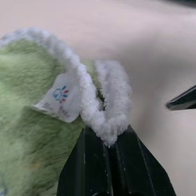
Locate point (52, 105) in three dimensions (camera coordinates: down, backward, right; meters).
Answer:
(0.004, -0.112, -0.024)

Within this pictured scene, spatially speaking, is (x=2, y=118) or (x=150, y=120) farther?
(x=150, y=120)

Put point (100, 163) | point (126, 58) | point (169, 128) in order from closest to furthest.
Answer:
point (100, 163)
point (169, 128)
point (126, 58)

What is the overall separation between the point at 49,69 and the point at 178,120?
4.54 inches

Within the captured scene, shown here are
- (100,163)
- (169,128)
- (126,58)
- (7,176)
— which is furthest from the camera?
(126,58)

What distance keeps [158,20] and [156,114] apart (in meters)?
0.158

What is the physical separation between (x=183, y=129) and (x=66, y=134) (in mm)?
106

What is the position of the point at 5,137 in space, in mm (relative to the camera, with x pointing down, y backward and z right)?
(21, -109, -48)

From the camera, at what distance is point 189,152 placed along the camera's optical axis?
16.3 cm

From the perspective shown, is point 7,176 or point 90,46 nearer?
point 7,176

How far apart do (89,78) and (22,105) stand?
0.042 m

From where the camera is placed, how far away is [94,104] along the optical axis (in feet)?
0.296

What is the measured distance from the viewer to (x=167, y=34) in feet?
0.874

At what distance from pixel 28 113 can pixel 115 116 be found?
0.056 meters

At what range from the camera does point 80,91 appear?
0.101 meters

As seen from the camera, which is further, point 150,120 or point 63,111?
point 150,120

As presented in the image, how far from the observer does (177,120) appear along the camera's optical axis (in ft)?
0.593

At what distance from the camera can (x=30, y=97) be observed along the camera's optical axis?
0.397 feet

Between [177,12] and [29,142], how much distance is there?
0.282 m

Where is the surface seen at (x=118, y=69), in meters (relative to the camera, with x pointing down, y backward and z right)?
(-0.015, -0.114, 0.011)

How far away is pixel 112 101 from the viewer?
0.090 m

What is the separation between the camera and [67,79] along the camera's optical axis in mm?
113

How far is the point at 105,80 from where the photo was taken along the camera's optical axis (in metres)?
0.107
